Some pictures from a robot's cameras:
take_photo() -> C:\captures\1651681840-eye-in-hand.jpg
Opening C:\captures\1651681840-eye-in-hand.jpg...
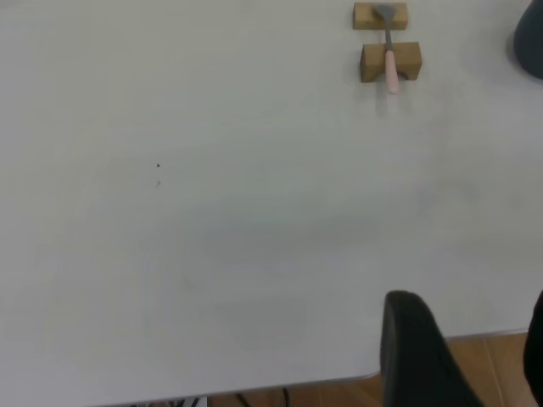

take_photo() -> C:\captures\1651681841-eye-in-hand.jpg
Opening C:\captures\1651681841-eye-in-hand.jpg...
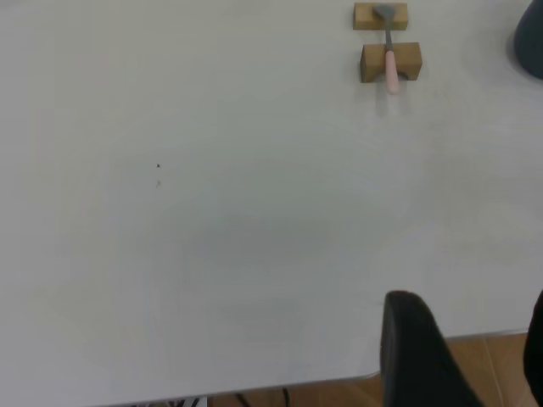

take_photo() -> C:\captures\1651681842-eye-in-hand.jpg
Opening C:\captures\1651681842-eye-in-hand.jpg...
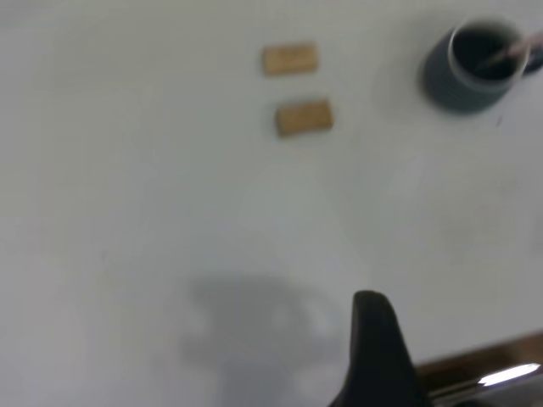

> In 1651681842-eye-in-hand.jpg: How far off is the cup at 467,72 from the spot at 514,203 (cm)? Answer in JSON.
{"result_cm": 15.7}
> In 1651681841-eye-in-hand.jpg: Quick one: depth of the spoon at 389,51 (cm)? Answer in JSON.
{"result_cm": 56.3}
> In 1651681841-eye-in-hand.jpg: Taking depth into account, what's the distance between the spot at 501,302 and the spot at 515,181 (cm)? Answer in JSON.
{"result_cm": 13.0}
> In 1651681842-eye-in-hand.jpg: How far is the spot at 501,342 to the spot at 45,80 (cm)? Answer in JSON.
{"result_cm": 59.8}
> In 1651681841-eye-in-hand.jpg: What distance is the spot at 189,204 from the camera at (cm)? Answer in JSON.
{"result_cm": 53.2}
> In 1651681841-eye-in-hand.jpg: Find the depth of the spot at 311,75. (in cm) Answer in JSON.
{"result_cm": 59.9}
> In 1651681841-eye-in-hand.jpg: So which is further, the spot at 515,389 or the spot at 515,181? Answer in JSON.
{"result": "spot at 515,389"}
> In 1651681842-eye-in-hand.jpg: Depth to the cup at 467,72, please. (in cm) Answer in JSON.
{"result_cm": 55.3}
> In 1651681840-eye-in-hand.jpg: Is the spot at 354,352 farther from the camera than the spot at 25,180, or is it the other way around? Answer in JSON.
{"result": "spot at 25,180"}
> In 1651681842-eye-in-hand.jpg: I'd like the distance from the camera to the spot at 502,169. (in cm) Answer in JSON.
{"result_cm": 59.6}
